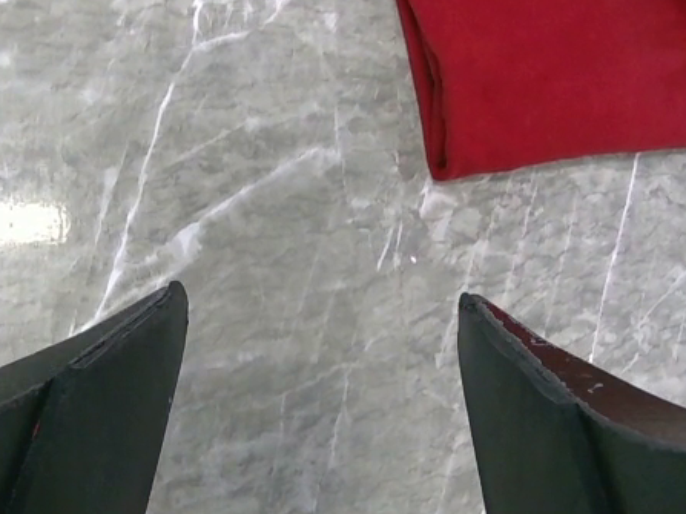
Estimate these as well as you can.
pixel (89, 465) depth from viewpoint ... 9.7 centimetres
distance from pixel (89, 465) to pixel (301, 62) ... 25.2 centimetres
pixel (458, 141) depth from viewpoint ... 33.5 centimetres
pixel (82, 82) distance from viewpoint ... 26.5 centimetres
